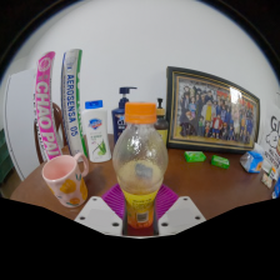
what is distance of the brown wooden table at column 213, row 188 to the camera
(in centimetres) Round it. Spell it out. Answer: Twenty-four centimetres
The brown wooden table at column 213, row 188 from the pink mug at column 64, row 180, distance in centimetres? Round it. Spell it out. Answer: Thirty-seven centimetres
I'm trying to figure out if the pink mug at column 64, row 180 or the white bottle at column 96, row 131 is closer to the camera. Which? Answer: The pink mug
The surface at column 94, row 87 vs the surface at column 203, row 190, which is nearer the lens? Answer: The surface at column 203, row 190
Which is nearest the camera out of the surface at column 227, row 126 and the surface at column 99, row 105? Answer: The surface at column 99, row 105
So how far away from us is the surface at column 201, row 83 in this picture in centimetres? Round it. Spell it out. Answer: Thirty-eight centimetres
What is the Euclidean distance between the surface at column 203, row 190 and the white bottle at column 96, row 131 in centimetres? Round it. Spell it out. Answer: Thirty-six centimetres
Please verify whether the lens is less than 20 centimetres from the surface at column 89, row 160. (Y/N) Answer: N
